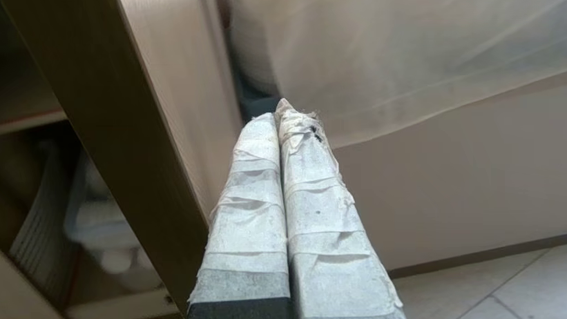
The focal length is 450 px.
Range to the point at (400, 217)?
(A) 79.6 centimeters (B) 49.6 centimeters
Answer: A
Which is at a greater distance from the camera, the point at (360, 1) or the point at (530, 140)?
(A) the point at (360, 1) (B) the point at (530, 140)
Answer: B
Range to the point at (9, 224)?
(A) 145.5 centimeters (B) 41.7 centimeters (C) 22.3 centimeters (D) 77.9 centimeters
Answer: D
